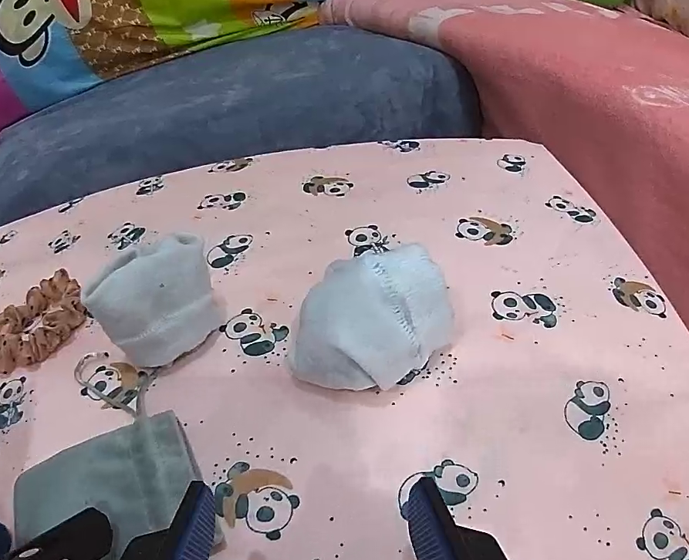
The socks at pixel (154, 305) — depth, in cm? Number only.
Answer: 20.3
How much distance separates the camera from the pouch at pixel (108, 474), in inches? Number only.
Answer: 6.6
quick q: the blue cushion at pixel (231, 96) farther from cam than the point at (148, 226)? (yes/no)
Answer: yes
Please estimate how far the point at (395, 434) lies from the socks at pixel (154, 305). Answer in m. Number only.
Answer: 0.120
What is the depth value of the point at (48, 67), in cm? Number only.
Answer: 68.2
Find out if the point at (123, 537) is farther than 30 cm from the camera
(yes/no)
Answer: no
